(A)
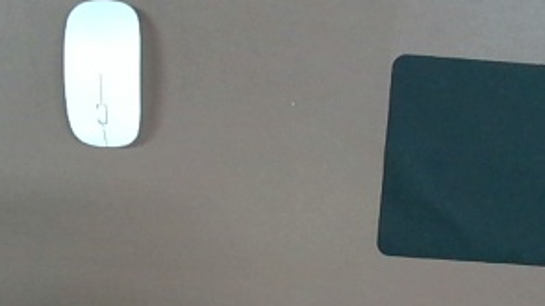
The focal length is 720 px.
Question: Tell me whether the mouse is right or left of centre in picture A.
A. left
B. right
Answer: A. left

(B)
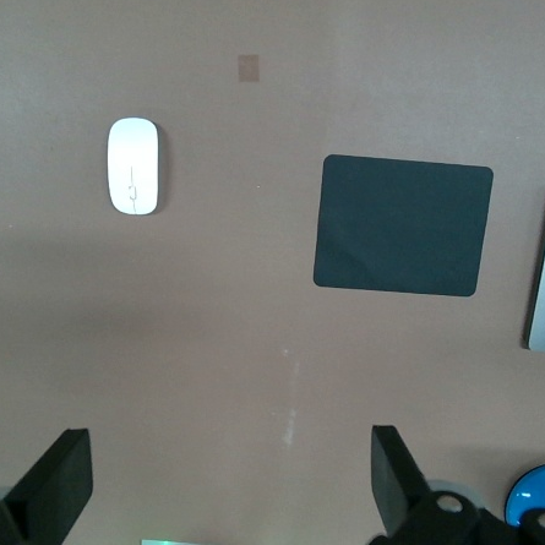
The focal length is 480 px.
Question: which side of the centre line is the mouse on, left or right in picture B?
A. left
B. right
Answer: A. left

